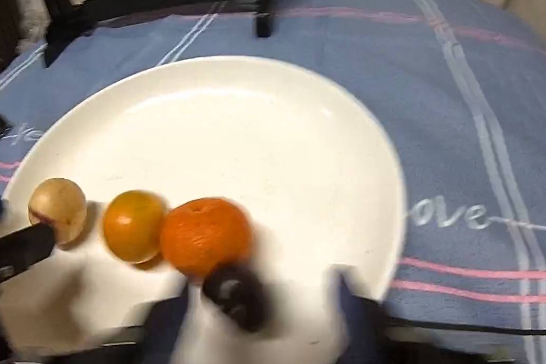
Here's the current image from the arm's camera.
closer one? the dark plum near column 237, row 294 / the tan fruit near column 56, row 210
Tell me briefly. The dark plum, it seems.
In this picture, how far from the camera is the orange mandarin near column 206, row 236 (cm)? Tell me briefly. Around 13.7cm.
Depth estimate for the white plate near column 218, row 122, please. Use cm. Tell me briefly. Depth: 23.4cm.
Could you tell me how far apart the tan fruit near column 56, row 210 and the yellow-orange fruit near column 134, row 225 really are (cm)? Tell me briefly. The distance is about 5.5cm.
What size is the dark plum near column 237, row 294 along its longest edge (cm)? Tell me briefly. It's 3.1cm long.
